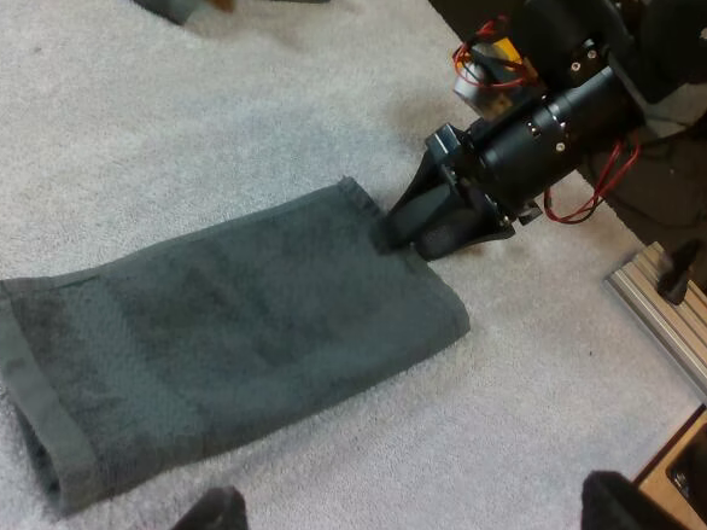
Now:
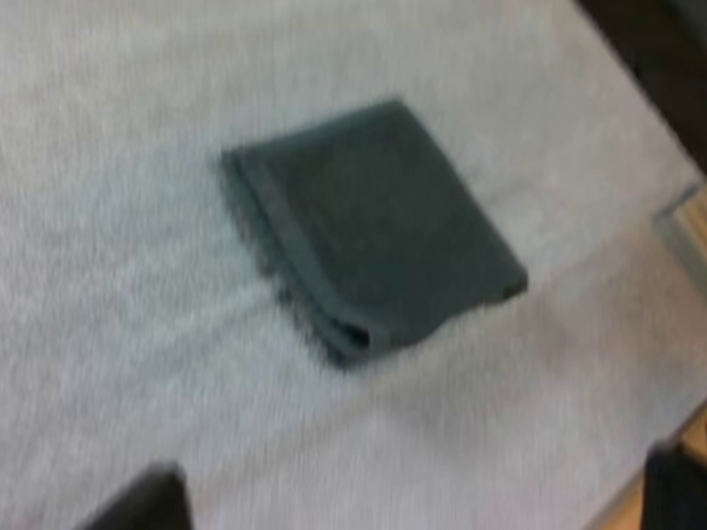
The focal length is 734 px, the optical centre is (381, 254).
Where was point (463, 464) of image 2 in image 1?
[428, 507]
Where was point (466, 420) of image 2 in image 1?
[429, 467]
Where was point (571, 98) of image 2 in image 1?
hidden
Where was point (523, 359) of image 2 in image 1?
[481, 410]
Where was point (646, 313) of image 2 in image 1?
[597, 365]
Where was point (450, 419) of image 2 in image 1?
[414, 466]
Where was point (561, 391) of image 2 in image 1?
[520, 439]
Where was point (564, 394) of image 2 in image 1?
[523, 441]
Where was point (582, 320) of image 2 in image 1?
[536, 373]
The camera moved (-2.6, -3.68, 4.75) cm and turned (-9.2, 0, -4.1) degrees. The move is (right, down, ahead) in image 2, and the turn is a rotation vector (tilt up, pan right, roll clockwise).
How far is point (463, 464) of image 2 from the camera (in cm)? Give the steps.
Match in image 1: (428, 507)
Lens distortion: small
Corrected for the turn = (428, 507) rotated by (9.2, 0, 4.1) degrees = (413, 384)
Disparity in y = 384 − 464 = -80 px
Pixels from centre = 384 − 254 = 130 px
Depth = (focal length × move down − pixels from centre × move ahead) ÷ disparity = (734 × (-3.68) − 130 × 4.75) ÷ (-80) = (-2701.12 − 617.5) ÷ (-80) = -3318.62 ÷ (-80) = 41.5 cm
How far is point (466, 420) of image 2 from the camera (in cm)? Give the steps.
Match in image 1: (429, 467)
Lens distortion: small
Corrected for the turn = (429, 467) rotated by (9.2, 0, 4.1) degrees = (417, 347)
Disparity in y = 347 − 420 = -73 px
Pixels from centre = 347 − 254 = 93 px
Depth = (focal length × move down − pixels from centre × move ahead) ÷ disparity = (734 × (-3.68) − 93 × 4.75) ÷ (-73) = (-2701.12 − 441.75) ÷ (-73) = -3142.87 ÷ (-73) = 43.1 cm
